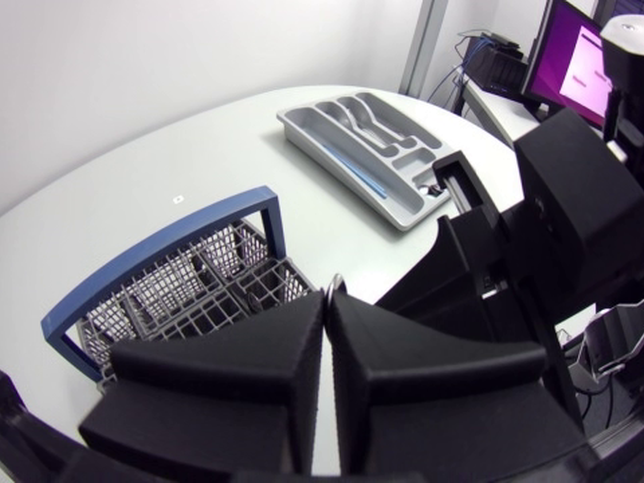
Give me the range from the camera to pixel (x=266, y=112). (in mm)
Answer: about 696 mm
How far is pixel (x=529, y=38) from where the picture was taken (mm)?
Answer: about 1274 mm
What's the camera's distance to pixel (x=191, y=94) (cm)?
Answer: about 63.2 cm
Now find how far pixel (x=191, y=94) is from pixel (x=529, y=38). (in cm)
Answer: about 199.7 cm
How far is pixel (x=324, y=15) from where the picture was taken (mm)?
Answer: about 707 mm
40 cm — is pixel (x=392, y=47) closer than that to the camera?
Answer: no
